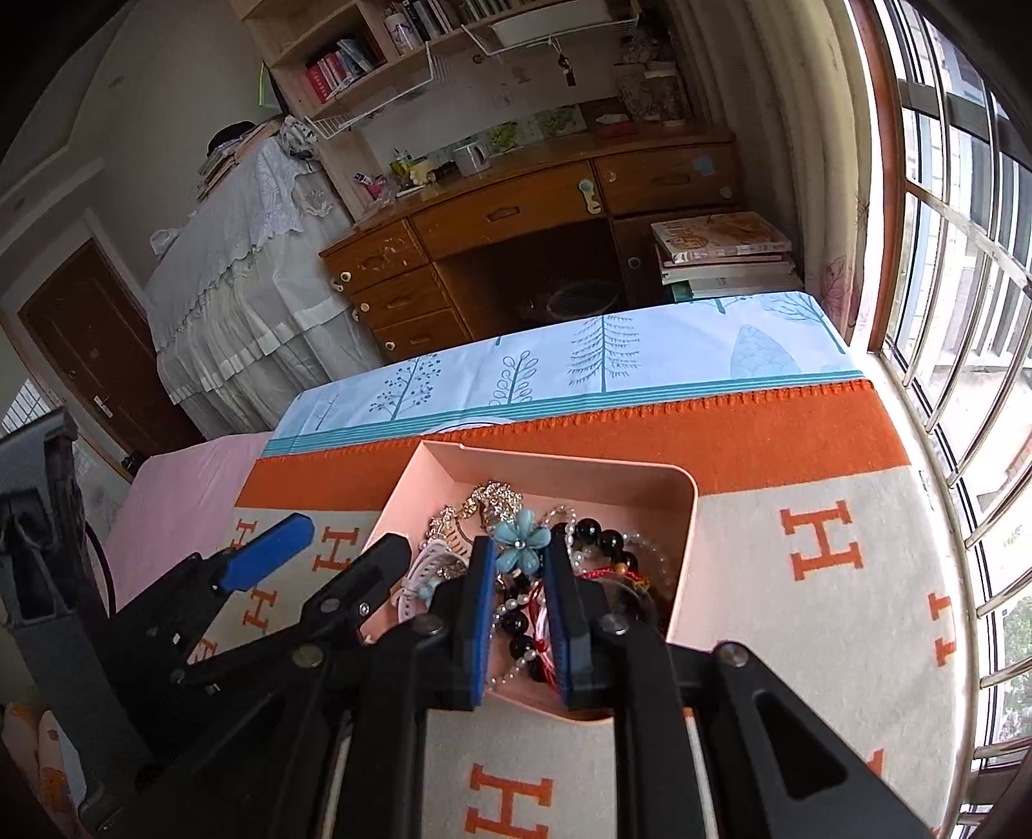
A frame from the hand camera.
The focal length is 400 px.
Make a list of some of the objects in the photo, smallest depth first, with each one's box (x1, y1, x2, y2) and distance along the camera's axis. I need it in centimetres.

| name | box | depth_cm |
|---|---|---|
| blue flower hair tie | [492, 507, 551, 576] | 12.4 |
| pink plastic tray | [362, 441, 697, 721] | 20.7 |
| gold chain bracelet | [421, 481, 522, 556] | 24.9 |
| stack of books | [651, 212, 802, 299] | 54.7 |
| brown wooden door | [612, 205, 738, 308] | 82.9 |
| white mug | [453, 142, 490, 176] | 84.5 |
| wooden desk | [321, 126, 742, 361] | 105.4 |

